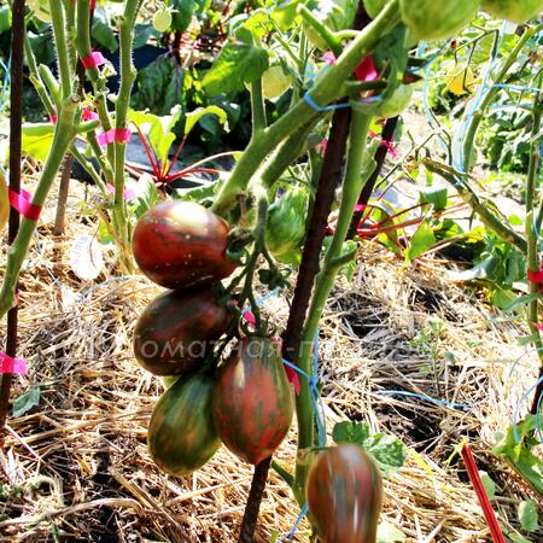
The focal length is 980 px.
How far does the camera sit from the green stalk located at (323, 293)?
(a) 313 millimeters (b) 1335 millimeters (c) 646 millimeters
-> (c)
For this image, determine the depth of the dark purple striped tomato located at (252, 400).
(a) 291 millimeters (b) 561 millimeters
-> (b)
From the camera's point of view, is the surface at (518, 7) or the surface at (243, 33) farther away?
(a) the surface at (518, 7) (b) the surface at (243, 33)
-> (b)
